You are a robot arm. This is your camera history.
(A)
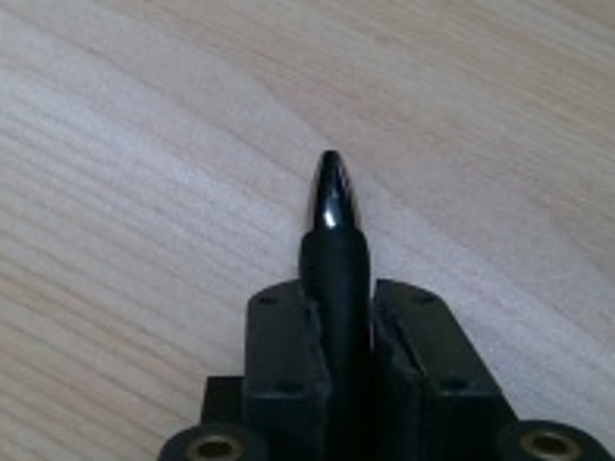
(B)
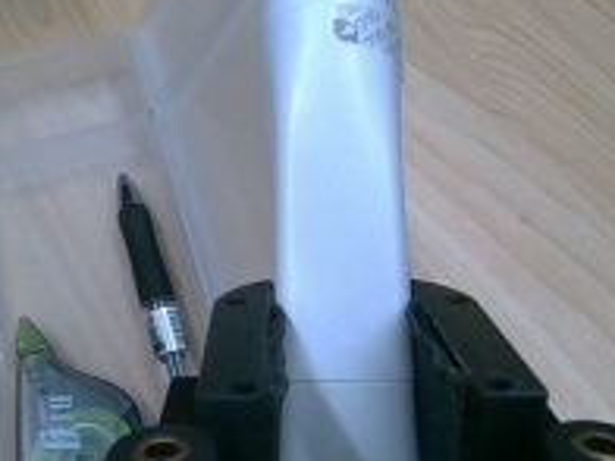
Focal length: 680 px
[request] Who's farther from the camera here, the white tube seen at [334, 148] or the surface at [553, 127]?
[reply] surface at [553, 127]
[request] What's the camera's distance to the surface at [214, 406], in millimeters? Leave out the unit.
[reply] 71
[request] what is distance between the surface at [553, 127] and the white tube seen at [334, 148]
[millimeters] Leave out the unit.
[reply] 192
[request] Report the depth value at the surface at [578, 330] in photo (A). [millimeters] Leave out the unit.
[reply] 121
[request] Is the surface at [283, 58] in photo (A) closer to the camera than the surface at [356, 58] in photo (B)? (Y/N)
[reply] N
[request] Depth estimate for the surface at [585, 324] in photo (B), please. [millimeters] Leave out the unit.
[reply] 231
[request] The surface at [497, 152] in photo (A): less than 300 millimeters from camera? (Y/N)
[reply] Y
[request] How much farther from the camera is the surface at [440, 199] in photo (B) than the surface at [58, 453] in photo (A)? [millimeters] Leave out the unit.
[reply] 150
